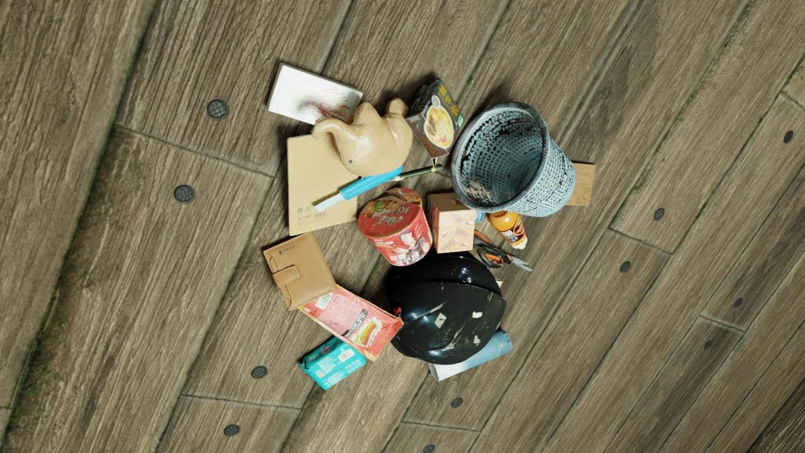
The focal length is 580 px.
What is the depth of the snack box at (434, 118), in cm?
110.7
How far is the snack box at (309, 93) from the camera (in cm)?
103.9
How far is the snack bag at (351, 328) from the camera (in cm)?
119.8
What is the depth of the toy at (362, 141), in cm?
104.7
